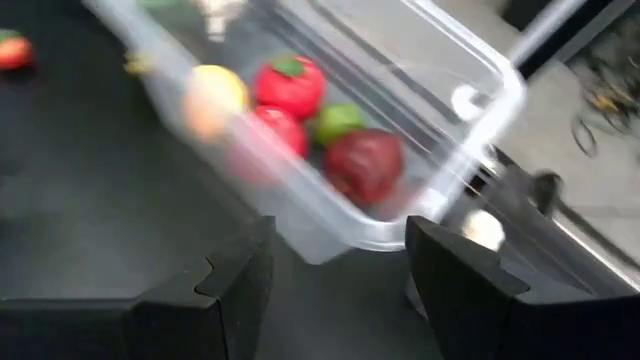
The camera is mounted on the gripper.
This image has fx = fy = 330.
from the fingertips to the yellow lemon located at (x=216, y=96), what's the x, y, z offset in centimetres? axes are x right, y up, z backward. [-6.3, 6.0, -5.8]
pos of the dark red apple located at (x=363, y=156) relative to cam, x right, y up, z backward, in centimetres [3.7, 1.8, -27.3]
